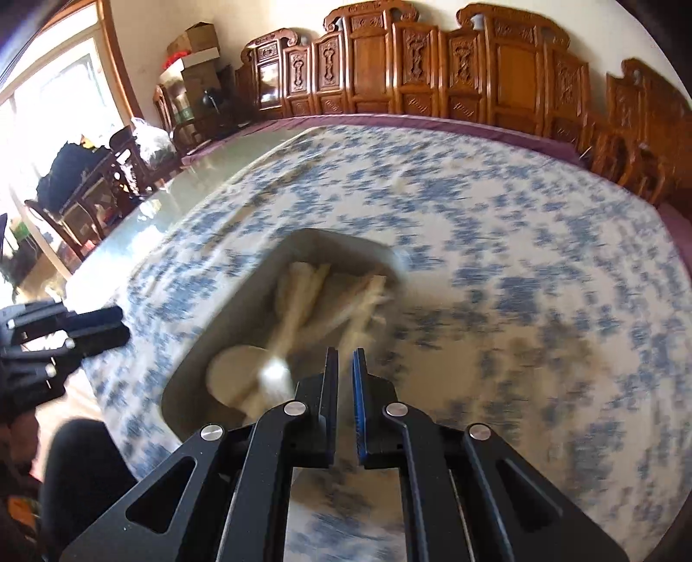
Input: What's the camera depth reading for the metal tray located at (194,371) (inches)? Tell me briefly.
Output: It's about 7.2 inches away.
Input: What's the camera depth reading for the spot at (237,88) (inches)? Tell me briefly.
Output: It's about 54.8 inches away.
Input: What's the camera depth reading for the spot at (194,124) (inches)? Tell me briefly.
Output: It's about 50.8 inches away.
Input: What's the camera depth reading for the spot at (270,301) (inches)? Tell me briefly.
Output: It's about 9.8 inches away.
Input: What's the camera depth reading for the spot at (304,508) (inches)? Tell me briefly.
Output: It's about 5.5 inches away.
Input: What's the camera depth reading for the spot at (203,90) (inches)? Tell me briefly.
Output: It's about 49.6 inches away.
